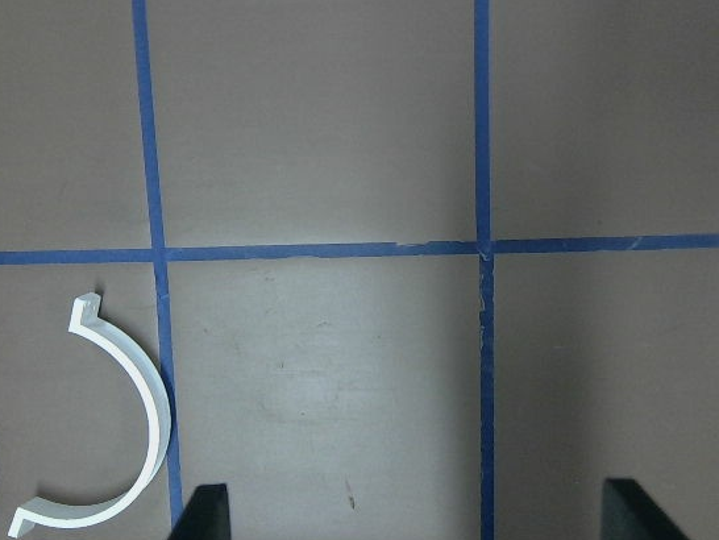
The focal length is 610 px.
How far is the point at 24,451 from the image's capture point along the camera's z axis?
48.6cm

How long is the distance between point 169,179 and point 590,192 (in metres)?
0.30

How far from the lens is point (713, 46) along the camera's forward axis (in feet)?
1.33

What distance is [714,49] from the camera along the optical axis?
40.6 centimetres

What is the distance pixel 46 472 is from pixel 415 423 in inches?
11.66

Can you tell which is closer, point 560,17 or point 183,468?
point 560,17

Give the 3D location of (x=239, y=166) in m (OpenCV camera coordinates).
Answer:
(-0.087, -0.075, 0.443)

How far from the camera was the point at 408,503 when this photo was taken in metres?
0.46

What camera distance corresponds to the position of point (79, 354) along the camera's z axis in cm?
47.1

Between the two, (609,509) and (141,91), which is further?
(141,91)

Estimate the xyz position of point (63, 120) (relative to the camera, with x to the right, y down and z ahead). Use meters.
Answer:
(-0.216, -0.109, 0.449)

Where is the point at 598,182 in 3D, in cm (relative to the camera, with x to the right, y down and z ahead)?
(16.6, -6.1, 42.3)

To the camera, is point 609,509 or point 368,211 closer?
point 609,509

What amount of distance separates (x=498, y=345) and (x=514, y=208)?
99mm

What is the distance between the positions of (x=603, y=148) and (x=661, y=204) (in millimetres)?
56

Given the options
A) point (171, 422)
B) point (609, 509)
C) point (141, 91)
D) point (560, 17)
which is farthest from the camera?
point (171, 422)

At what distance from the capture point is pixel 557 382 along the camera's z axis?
0.44 m

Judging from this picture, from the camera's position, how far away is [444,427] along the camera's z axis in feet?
1.49

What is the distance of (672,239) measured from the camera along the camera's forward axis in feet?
1.39

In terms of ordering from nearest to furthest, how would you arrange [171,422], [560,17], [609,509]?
1. [609,509]
2. [560,17]
3. [171,422]

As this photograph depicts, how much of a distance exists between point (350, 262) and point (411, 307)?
2.16 inches

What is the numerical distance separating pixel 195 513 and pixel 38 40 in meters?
0.43

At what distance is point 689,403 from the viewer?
1.434 feet
